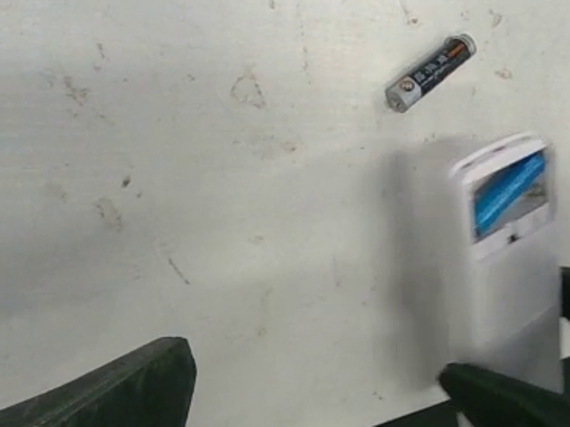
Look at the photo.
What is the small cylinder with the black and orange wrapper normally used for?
It is normally used to power small electronic devices.
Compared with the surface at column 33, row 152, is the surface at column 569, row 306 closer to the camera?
Nope.
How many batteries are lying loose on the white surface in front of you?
There is one battery lying loose on the surface.
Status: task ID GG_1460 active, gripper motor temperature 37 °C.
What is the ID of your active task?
It is GG_1460.
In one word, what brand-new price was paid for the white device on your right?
Unknown
